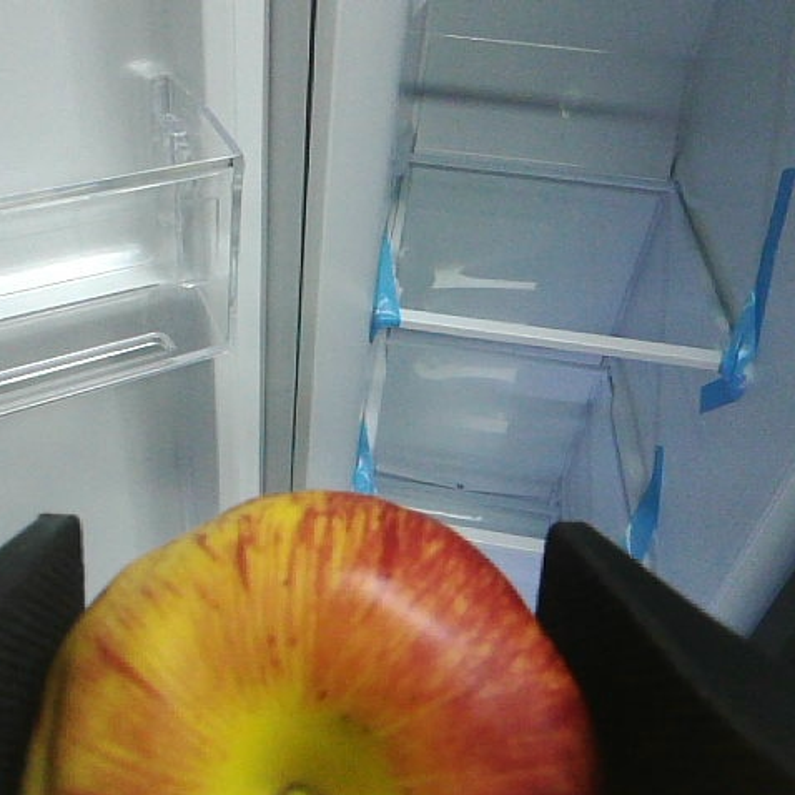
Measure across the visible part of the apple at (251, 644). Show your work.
Actual span ≈ 5.7 cm
Edges: (65, 644), (551, 644)
Apparent span = 551 - 65 = 486 px
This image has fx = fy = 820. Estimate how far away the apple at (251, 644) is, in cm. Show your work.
Distance from the camera = focal length * actual span / apparent span = 820 * 5.7 / 486 = 9.6 cm
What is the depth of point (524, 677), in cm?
9.2
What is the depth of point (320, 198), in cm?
41.7
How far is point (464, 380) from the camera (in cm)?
108.4
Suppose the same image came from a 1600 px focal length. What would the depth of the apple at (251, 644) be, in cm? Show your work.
Distance from the camera = focal length * actual span / apparent span = 1600 * 5.7 / 486 = 18.8 cm
